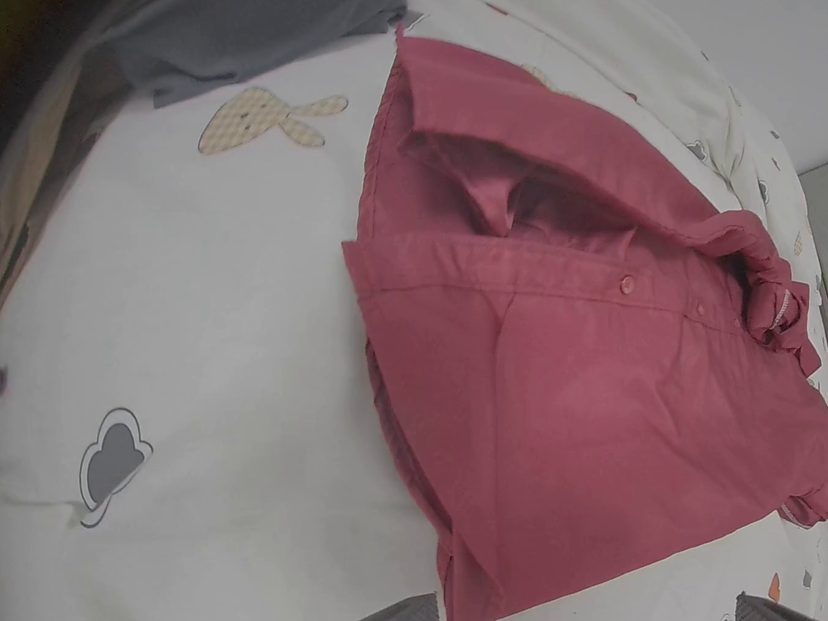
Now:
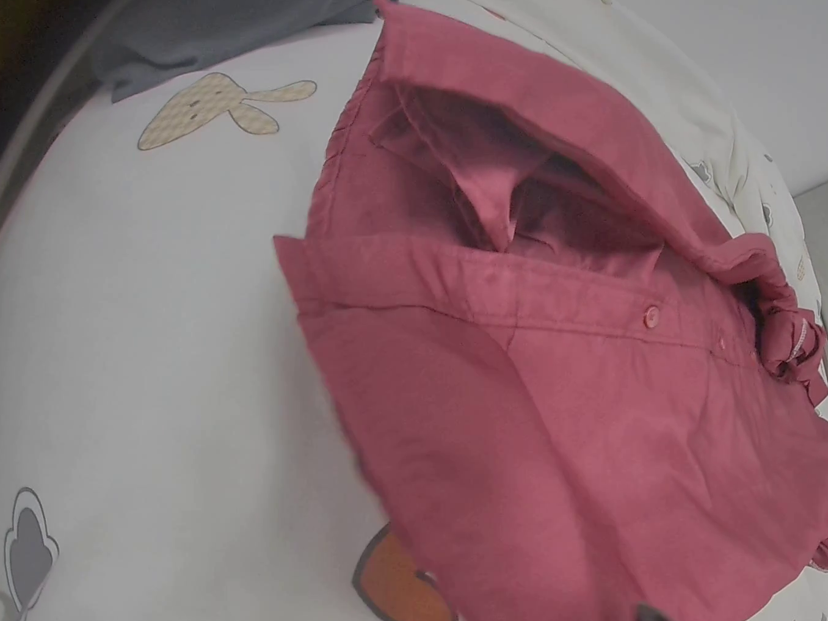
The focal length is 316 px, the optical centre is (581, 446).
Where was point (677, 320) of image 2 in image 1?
[652, 287]
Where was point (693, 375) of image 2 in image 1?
[666, 334]
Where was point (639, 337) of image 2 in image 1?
[615, 301]
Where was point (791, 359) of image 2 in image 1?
[774, 327]
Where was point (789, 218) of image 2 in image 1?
[790, 194]
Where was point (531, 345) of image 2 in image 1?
[526, 307]
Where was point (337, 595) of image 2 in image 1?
[383, 473]
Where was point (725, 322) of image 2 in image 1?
[707, 291]
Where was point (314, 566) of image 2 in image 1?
[369, 452]
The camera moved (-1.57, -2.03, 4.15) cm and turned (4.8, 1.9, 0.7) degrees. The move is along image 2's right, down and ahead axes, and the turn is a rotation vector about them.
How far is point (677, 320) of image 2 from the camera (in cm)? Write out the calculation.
In image 1: (652, 287)
Lens distortion: too large to triangulate
Estimated depth: about 18.1 cm
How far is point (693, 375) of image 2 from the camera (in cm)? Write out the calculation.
In image 1: (666, 334)
Lens distortion: small
Without the rotation = (666, 334) rotated by (-4.8, -1.9, -0.7) degrees = (652, 363)
Shift in x = 652 - 693 = -41 px
Pixels from centre = 652 - 581 = 71 px
Depth = (focal length * move right - pixels from centre * move ahead) / shift = (316 * (-1.57) - 71 * 4.15) / (-41) = (-496.12 - 294.65) / (-41) = -790.77 / (-41) = 19.3 cm
